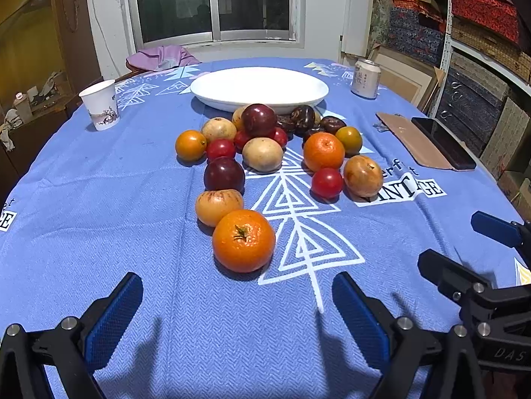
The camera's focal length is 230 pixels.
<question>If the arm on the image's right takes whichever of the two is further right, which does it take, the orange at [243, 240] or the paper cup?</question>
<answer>the orange</answer>
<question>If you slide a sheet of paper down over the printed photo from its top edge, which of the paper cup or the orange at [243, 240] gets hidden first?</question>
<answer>the paper cup</answer>
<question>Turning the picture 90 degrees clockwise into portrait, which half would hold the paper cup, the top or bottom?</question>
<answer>top</answer>
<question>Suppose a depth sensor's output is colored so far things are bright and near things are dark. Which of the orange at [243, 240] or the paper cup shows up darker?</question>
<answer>the orange</answer>
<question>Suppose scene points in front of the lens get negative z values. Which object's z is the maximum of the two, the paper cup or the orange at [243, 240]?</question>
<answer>the orange</answer>
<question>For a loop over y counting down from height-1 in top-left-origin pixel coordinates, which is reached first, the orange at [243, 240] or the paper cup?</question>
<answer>the orange</answer>
